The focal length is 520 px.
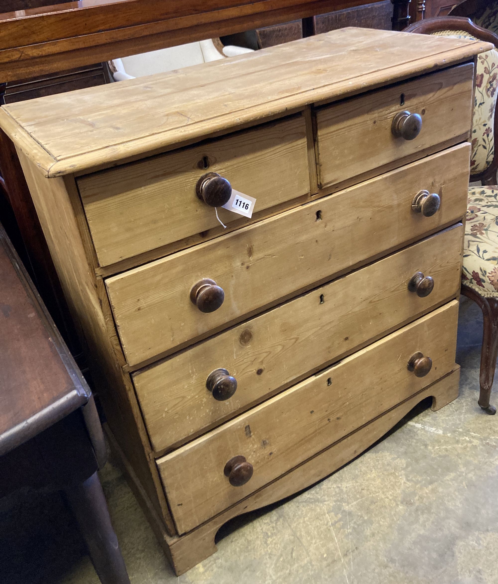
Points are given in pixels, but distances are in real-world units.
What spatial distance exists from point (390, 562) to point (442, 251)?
28.5 inches

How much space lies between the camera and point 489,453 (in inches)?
53.8

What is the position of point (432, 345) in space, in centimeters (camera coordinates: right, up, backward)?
(48, -14, -138)

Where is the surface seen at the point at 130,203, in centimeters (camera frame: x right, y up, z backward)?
(-18, 14, -81)

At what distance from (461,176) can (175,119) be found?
70 centimetres

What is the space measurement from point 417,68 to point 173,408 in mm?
784

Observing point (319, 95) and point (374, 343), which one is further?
point (374, 343)

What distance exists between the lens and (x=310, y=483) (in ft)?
4.33

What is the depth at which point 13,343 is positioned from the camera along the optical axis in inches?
30.3

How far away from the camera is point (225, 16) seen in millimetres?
1300

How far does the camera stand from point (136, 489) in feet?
4.34

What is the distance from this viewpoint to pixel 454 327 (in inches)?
55.4

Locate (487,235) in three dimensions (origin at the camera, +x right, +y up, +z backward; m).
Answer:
(0.63, 0.15, -1.38)

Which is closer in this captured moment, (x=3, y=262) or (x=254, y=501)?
(x=3, y=262)

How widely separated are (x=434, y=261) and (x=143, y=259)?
0.74 metres

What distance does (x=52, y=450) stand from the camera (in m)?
0.70

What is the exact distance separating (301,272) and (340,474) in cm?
63

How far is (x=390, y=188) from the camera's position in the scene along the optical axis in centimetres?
109

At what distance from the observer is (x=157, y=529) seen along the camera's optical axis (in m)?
1.21

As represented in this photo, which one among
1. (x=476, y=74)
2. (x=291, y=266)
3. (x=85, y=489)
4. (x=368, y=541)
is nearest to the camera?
(x=85, y=489)

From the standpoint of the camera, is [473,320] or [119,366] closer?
[119,366]

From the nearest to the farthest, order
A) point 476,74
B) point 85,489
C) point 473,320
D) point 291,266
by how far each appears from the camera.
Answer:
point 85,489 < point 291,266 < point 476,74 < point 473,320

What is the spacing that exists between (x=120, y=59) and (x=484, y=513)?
2.15m
